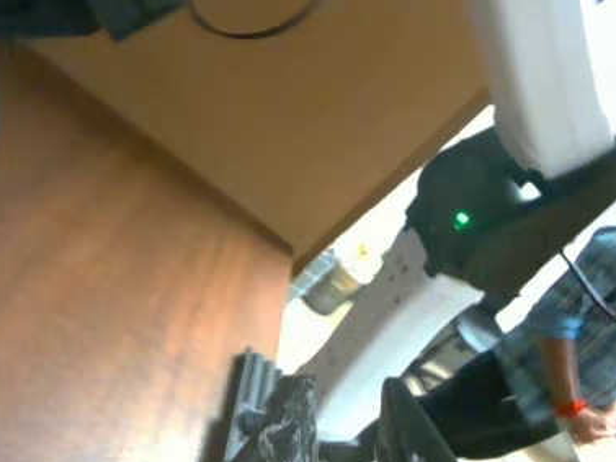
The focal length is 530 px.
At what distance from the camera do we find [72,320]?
1.898 ft

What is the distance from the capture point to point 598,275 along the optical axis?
1283 mm

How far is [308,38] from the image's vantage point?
33.74 inches

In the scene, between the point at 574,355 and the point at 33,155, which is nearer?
the point at 33,155

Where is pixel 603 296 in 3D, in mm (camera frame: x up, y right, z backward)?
(-167, 750, -1279)

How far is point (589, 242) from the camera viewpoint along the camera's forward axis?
1.32 metres

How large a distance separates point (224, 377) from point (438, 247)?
41.4 centimetres

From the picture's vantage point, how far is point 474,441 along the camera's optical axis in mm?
1512

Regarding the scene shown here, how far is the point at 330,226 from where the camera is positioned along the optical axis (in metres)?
1.02

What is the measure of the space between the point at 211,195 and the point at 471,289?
2.231 ft

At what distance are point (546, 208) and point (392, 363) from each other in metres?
0.18

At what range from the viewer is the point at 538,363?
1.36 meters

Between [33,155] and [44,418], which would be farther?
[33,155]

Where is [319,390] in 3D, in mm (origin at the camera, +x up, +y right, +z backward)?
(-131, 11, -440)

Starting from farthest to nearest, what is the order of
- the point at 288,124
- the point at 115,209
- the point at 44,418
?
the point at 288,124
the point at 115,209
the point at 44,418

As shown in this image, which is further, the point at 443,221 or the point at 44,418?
the point at 44,418

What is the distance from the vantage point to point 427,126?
901 millimetres

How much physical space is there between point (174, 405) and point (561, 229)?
17.66 inches

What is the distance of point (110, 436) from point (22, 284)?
180 mm

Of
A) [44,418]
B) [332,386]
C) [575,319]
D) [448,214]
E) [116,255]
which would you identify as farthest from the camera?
[575,319]

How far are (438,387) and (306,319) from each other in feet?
3.17

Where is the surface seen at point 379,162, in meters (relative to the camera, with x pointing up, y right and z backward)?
(0.123, 0.131, -0.942)

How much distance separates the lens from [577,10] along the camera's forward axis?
249mm
